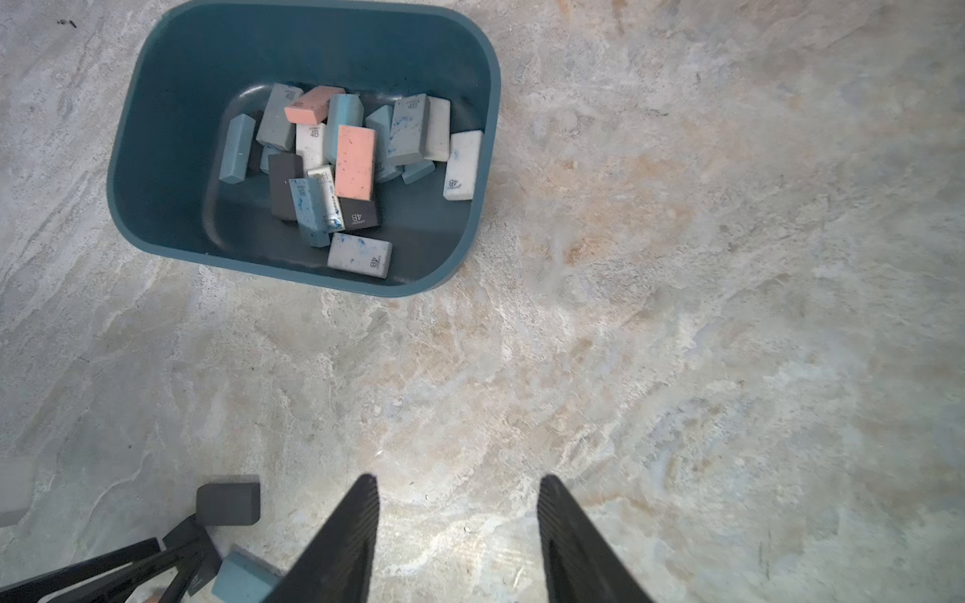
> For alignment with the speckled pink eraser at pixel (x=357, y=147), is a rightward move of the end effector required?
Nope.
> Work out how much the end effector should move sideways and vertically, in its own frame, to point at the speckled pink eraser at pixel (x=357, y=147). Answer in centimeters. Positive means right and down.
[-7.2, -7.2]
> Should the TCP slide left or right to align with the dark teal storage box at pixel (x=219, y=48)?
left
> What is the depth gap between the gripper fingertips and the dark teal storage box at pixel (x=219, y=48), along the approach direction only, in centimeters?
23.4
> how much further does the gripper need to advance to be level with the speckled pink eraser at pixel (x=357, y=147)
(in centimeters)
18.6
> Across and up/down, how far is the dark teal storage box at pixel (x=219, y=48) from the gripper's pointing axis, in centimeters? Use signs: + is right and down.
[-17.9, -13.2]
